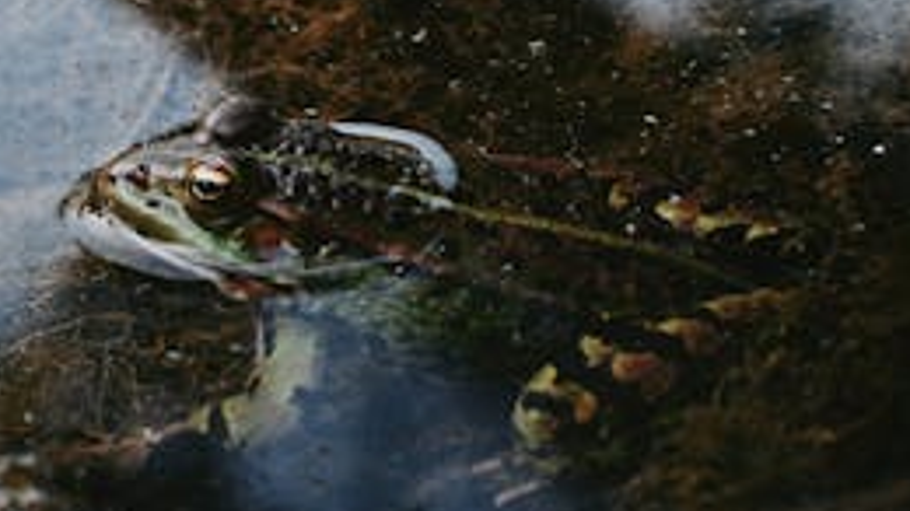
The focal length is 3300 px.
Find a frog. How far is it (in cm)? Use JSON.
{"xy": [446, 250], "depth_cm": 34.7}
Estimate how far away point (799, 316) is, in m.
0.336
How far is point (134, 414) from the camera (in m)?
0.335
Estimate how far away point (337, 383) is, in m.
0.336
